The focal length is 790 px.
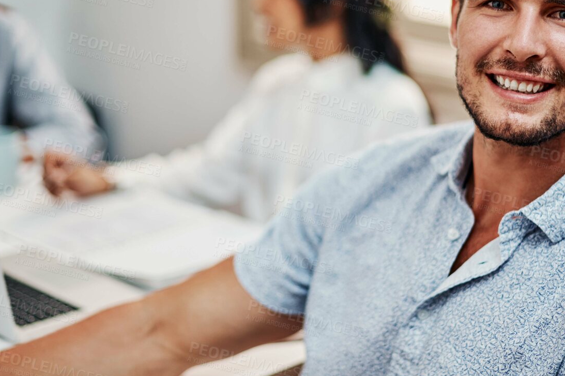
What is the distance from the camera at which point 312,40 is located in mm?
2110

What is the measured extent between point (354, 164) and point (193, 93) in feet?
6.59

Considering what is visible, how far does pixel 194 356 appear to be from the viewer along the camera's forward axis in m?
1.22

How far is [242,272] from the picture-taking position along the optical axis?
1.24 meters

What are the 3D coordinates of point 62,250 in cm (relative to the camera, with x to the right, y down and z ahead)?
(-43, 12, 156)

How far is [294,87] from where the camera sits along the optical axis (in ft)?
6.92

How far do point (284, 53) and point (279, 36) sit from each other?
24.4 inches

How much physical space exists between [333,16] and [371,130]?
33 cm

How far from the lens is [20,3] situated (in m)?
3.44

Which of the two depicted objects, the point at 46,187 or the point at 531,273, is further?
the point at 46,187

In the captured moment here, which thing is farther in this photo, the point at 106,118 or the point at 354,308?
the point at 106,118

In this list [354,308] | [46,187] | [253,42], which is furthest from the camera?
[253,42]

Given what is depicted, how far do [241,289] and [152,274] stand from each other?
257 mm

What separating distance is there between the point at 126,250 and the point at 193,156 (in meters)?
0.64

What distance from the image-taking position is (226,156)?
2.15 metres

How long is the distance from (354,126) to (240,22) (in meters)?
1.13

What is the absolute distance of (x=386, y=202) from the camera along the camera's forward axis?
1.19 meters

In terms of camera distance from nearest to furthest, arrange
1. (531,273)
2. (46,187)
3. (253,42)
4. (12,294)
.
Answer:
(531,273) < (12,294) < (46,187) < (253,42)

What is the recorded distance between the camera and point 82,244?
5.19 ft

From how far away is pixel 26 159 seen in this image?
2.04 m

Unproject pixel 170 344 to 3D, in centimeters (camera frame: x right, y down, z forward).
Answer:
(-17, 24, 120)

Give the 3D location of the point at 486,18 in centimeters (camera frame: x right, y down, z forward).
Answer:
(27, -22, 103)
